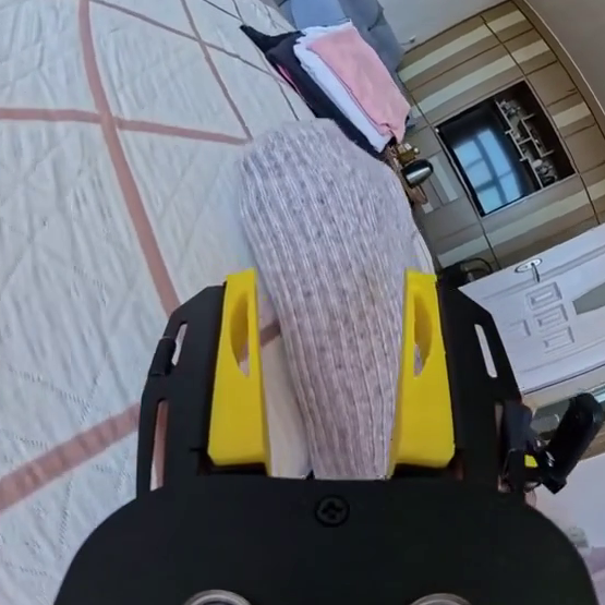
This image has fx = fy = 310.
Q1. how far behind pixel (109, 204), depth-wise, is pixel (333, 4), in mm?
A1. 1173 mm

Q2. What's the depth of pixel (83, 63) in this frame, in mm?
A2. 173 mm

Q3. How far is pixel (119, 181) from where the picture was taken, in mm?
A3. 185 mm

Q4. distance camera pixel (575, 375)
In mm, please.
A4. 1682 mm

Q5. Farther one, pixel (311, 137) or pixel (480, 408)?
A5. pixel (311, 137)

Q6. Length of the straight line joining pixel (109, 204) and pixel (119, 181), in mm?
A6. 23 mm

